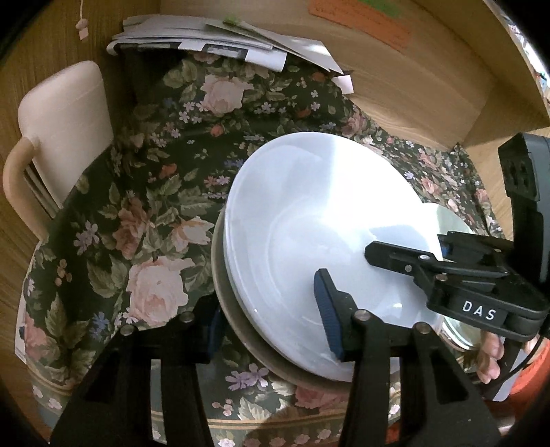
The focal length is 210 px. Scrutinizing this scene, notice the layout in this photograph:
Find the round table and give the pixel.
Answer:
(282, 426)

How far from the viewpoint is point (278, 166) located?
125 mm

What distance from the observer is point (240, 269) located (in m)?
0.080

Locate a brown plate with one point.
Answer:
(240,337)

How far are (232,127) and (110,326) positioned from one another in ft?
0.877

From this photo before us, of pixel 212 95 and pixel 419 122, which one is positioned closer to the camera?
pixel 212 95

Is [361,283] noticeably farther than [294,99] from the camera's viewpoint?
No

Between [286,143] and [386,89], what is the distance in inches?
15.04

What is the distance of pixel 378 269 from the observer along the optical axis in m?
0.142

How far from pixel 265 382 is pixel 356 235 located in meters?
0.127

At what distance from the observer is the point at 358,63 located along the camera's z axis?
0.294 m

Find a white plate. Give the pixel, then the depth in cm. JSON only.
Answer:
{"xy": [309, 227], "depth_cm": 14.7}

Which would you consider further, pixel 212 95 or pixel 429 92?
pixel 429 92

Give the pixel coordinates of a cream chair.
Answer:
(58, 113)

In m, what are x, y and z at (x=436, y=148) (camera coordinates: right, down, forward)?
(0.449, -0.203, 0.432)

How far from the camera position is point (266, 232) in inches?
5.00

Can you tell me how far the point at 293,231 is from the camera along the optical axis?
0.461ft

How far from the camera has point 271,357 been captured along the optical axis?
0.240 feet

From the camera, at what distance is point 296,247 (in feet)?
0.451

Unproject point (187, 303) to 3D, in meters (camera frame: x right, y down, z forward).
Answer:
(-0.058, 0.055, 0.125)

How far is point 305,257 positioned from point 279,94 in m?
0.209
